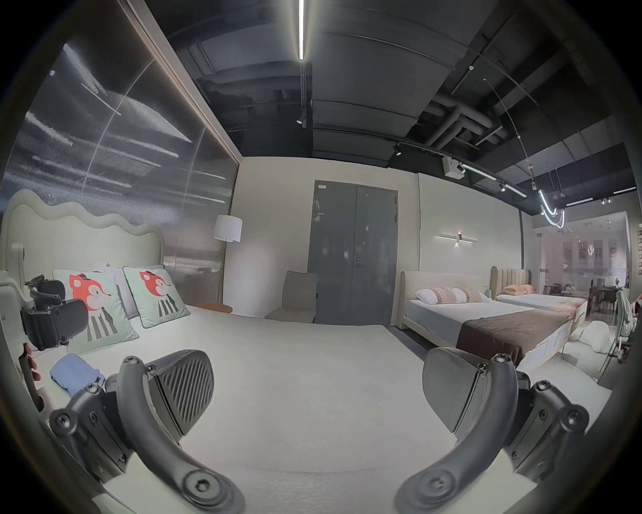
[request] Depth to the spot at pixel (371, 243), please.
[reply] about 2.994 meters
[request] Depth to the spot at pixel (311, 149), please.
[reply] about 2.897 meters
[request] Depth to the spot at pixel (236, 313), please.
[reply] about 2.751 meters
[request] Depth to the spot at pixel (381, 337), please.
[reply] about 1.119 meters
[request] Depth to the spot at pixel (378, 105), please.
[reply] about 1.661 meters
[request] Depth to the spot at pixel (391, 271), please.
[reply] about 2.991 meters
